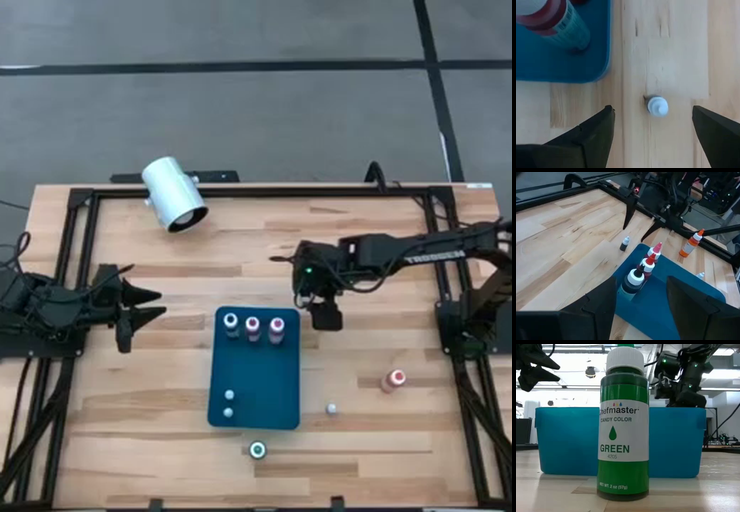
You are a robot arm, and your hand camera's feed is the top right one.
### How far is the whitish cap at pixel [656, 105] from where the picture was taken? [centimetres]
The depth of the whitish cap at pixel [656, 105] is 12.9 centimetres.

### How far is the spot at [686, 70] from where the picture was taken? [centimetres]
The depth of the spot at [686, 70] is 16.9 centimetres.

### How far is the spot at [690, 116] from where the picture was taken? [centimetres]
The depth of the spot at [690, 116] is 16.8 centimetres.

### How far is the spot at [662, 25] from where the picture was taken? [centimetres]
The depth of the spot at [662, 25] is 17.1 centimetres.

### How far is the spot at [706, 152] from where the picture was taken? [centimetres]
The depth of the spot at [706, 152] is 8.6 centimetres.

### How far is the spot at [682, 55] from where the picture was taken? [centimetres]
The depth of the spot at [682, 55] is 17.0 centimetres.

